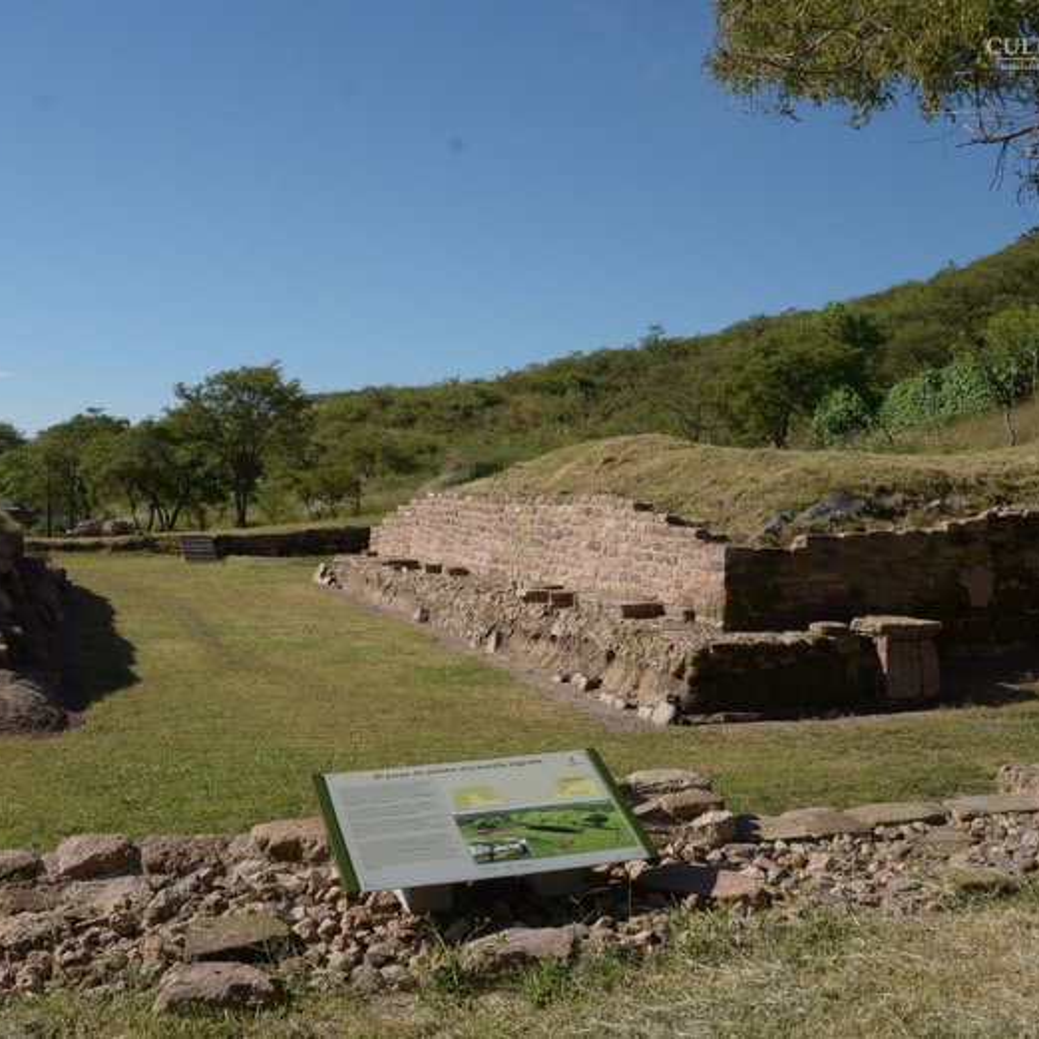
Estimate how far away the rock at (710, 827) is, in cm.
546.9
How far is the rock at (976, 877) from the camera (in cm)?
461.7
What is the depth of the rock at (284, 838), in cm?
516.8
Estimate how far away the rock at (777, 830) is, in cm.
558.2
